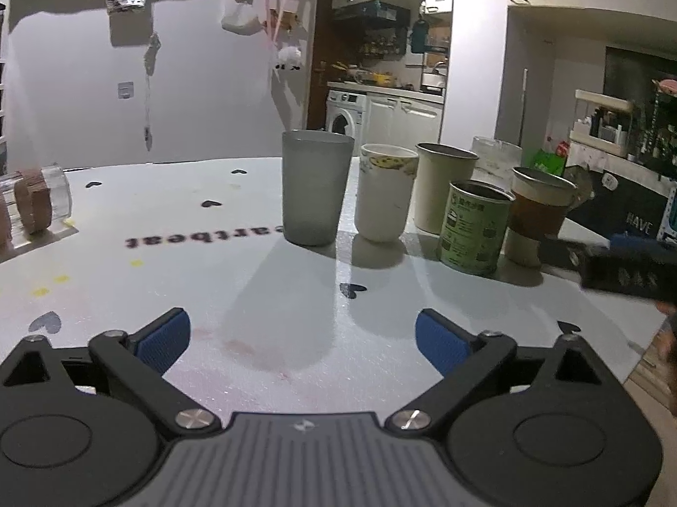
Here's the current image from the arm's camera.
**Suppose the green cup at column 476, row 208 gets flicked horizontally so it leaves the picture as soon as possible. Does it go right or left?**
Right.

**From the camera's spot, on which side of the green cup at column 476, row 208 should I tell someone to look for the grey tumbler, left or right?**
Left.

